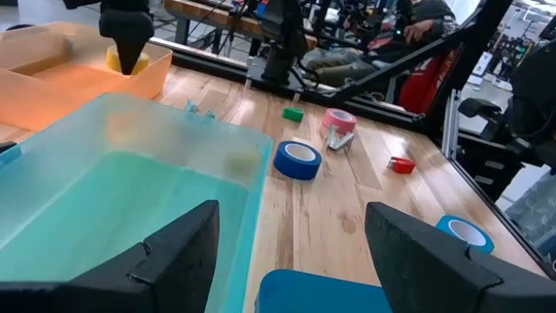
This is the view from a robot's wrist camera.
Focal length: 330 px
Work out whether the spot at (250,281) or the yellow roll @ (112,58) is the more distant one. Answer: the yellow roll @ (112,58)
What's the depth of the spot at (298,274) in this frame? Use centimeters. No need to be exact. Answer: around 21 cm
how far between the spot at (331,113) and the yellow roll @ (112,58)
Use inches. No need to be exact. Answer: around 14 in
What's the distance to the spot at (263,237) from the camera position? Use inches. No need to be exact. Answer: around 12 in
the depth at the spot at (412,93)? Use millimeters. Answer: around 2031 mm
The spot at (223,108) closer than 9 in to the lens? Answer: no
